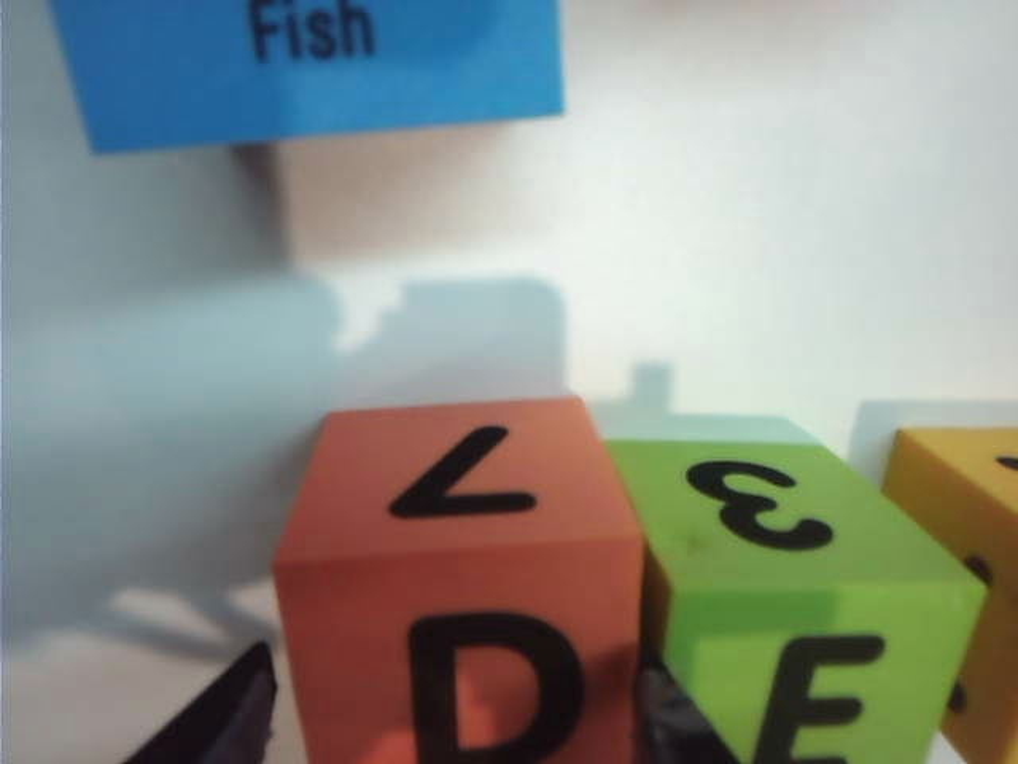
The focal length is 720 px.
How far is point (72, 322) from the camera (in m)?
0.13
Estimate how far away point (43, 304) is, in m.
0.13
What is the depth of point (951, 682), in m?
0.12
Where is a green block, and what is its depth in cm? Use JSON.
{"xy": [794, 591], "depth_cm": 10.6}
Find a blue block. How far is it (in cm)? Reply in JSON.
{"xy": [310, 64], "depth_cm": 7.4}
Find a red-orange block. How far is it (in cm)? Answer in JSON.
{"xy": [462, 591], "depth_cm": 9.7}
